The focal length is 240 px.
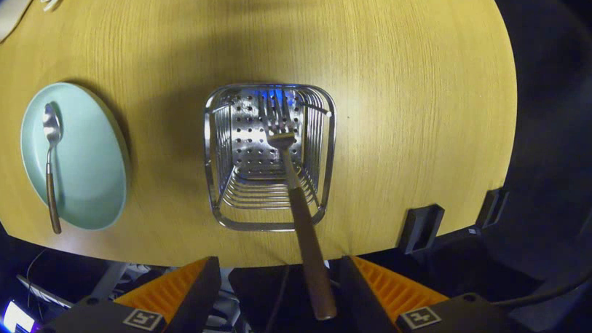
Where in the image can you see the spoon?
(50, 168)

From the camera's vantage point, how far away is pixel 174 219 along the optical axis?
27.2 centimetres

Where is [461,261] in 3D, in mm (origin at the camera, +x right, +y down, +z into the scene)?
(658, 418, 699)

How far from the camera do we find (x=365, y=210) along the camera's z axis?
11.87 inches

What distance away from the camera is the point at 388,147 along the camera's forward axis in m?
0.267

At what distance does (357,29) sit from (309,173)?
0.621 feet

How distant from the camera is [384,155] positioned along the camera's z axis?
0.888 feet

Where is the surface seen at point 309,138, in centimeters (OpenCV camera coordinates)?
(1.3, -3.3, 24.2)

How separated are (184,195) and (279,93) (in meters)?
0.174

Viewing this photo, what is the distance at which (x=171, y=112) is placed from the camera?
0.223 m

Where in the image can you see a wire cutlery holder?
(269, 155)

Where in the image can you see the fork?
(293, 191)

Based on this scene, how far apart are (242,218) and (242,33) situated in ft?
0.790

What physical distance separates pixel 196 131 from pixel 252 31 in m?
0.133

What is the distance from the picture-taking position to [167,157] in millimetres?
242

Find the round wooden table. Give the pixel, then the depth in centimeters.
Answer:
(393, 81), 23.4 centimeters

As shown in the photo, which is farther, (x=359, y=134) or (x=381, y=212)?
(x=381, y=212)

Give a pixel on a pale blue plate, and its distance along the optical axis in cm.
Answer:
(92, 168), 22.1 cm

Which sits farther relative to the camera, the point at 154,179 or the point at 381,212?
the point at 381,212

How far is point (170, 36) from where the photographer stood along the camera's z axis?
18.8 cm

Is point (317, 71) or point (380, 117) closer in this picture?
point (317, 71)

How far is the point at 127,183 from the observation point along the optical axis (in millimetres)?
213
